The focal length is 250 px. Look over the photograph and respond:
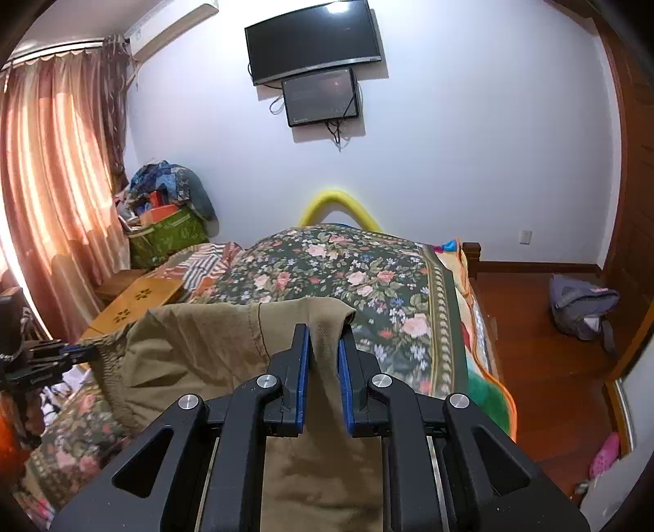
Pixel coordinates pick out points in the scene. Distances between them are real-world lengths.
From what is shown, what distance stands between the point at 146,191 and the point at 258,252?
4.406 ft

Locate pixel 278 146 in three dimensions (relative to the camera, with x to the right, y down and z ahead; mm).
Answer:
(-246, -754, 1380)

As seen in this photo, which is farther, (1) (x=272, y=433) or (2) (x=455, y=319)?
(2) (x=455, y=319)

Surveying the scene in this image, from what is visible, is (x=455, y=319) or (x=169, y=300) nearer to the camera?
(x=455, y=319)

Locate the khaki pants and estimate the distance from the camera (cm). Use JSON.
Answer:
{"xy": [204, 348], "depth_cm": 16.5}

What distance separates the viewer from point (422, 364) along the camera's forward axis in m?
0.342

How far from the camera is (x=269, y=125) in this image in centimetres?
132.2

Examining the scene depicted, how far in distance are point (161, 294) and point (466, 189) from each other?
159.5cm

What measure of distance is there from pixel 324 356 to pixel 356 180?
140.9cm

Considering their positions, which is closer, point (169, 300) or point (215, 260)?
point (169, 300)

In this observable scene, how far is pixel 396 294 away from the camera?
48.6 cm

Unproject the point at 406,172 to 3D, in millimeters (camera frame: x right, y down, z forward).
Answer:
(487, -550, 1279)

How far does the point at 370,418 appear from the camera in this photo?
65 mm

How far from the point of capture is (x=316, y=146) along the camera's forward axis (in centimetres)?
133.2

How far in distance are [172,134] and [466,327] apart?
2.091m

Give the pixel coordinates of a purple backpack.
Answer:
(580, 307)

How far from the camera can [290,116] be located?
1.198m

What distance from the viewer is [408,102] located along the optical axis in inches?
41.83

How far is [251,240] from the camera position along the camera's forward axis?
1.787 metres
